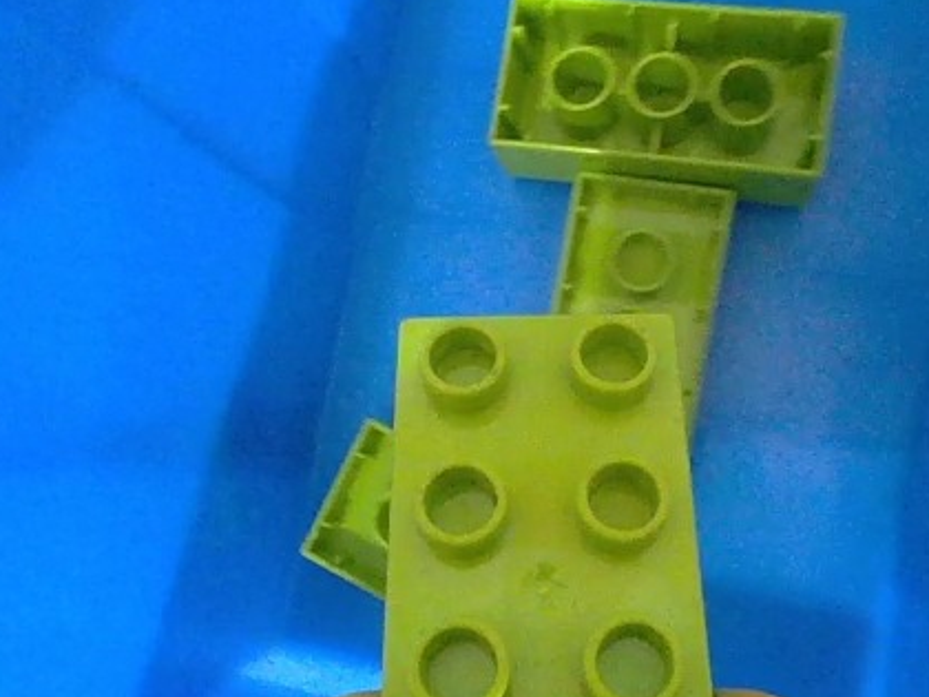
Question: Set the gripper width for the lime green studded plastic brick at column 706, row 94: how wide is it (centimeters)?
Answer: I'd put it at 3.2 cm.

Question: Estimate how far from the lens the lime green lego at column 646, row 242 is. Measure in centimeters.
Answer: It's roughly 17.6 cm from the lens.

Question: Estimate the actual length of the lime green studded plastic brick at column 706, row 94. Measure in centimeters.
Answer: around 6.5 cm

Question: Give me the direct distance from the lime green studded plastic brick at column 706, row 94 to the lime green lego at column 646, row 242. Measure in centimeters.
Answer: approx 3.1 cm

